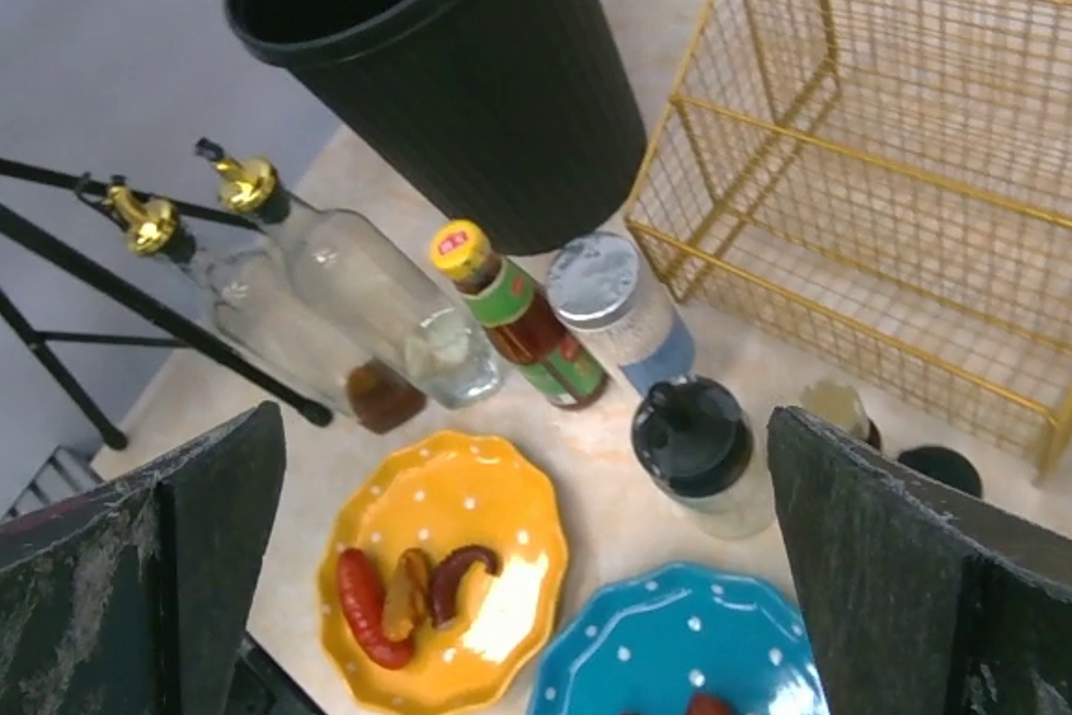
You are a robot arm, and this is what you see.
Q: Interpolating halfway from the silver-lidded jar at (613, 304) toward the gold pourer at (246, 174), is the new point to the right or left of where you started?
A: left
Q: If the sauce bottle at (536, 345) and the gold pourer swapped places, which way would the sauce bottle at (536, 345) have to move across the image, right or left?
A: left
